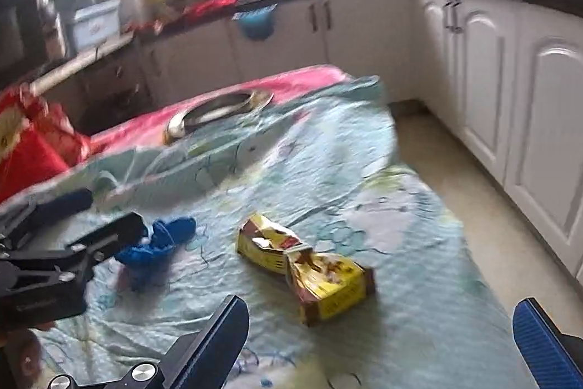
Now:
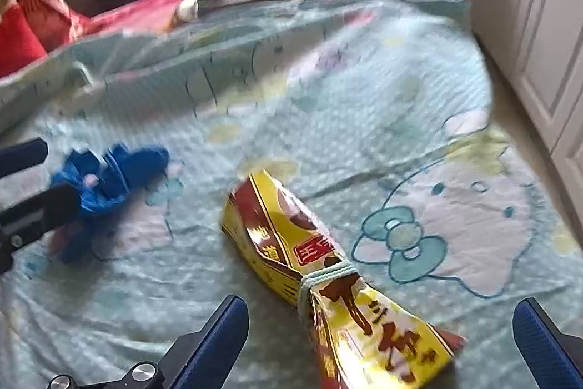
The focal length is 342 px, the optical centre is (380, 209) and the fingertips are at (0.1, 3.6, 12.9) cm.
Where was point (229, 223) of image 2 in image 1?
[242, 246]
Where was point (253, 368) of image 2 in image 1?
[265, 313]
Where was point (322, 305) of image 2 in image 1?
[297, 267]
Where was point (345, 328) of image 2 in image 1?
[309, 274]
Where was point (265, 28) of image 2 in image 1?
[240, 135]
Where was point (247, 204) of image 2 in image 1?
[250, 230]
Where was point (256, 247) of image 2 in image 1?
[258, 245]
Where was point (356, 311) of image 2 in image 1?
[313, 265]
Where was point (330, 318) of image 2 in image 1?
[301, 272]
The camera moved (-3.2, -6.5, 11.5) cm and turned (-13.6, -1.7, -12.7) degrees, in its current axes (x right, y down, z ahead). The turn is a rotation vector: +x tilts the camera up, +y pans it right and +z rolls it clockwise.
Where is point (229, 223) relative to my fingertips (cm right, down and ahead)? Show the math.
Same point in image 1: (242, 246)
Lens distortion: small
Without the rotation = (242, 246) rotated by (13.6, 1.7, 12.7) degrees = (256, 135)
Shift in y = 135 - 223 = -88 px
Pixels from centre = 135 - 209 = -74 px
Depth = (focal length * move down - pixels from centre * move ahead) / shift = (342 * (-6.5) - (-74) * 11.5) / (-88) = (-2223 - (-851)) / (-88) = -1372 / (-88) = 15.6 cm
Right of the camera: about -7.4 cm
Down from the camera: about 0.7 cm
Offset = (right, down, depth) - fingertips = (-7.4, 0.7, 15.6) - (0.1, 3.6, 12.9) = (-7.5, -2.9, 2.7) cm
If I closed now, would that point be between the fingertips? no
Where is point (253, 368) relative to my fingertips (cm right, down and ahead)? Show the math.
Same point in image 1: (265, 313)
Lens distortion: too large to triangulate
Depth by eye: about 12.2 cm
Right of the camera: about -5.2 cm
Down from the camera: about 6.5 cm
Offset = (right, down, depth) - fingertips = (-5.2, 6.5, 12.2) - (0.1, 3.6, 12.9) = (-5.3, 2.9, -0.7) cm
If I closed now, would that point be between the fingertips? no
